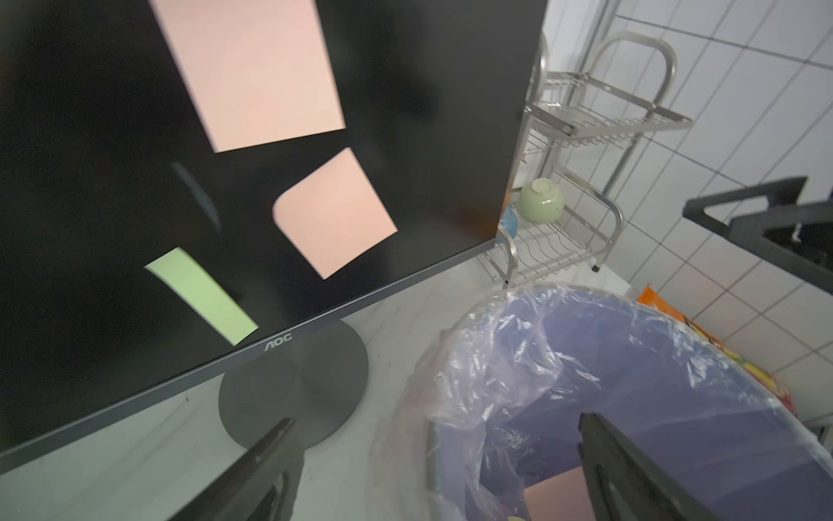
The along-axis distance from the fingertips to the sticky note at (x=175, y=266) works out to 10.6 cm.
The along-axis distance from the fingertips to the black monitor at (x=108, y=344) works out to 8.3 cm.
To center on the black monitor at (x=108, y=344), the arm must translate left.
